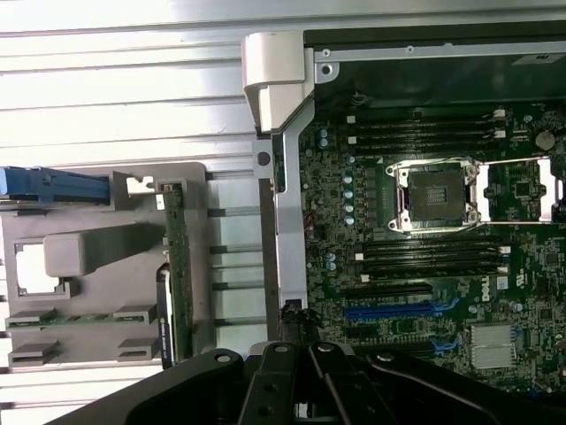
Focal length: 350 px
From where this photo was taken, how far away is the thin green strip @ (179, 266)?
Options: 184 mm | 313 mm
313 mm
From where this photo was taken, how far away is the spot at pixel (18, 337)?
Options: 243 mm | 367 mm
367 mm
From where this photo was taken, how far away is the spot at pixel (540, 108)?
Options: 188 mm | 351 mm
351 mm
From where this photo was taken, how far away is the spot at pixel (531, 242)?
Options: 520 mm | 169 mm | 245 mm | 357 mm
357 mm
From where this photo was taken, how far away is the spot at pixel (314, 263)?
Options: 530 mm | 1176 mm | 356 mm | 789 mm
356 mm
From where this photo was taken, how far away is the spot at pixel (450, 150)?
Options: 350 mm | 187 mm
350 mm
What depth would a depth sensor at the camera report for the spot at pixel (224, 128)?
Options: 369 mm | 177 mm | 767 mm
369 mm
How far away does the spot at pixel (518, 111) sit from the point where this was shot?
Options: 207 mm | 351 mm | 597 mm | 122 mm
351 mm
